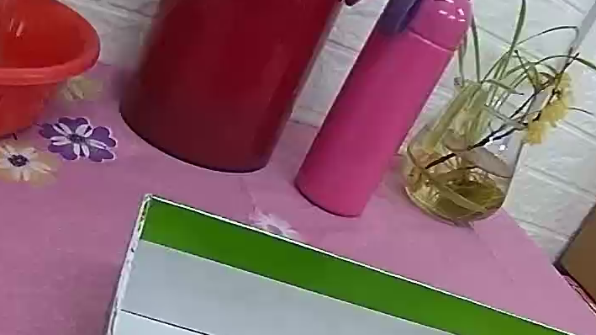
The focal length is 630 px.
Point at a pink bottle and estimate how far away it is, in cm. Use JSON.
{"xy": [420, 27], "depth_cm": 42.7}
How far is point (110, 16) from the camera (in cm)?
47.7
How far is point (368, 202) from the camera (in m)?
0.52
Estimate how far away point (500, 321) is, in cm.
34.4
